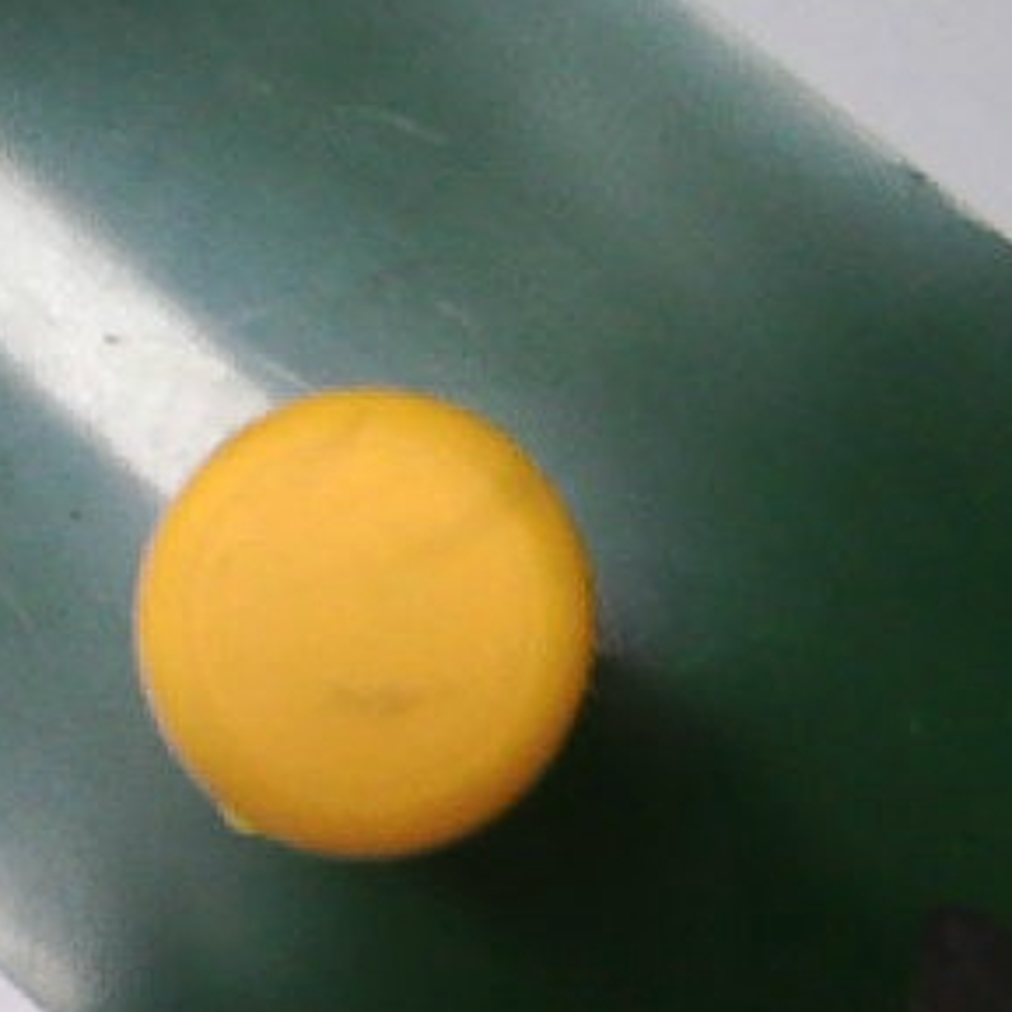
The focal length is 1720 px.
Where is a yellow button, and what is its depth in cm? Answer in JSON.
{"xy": [365, 600], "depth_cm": 12.7}
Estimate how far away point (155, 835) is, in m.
0.212
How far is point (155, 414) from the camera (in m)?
0.215
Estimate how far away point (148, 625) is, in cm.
13.2
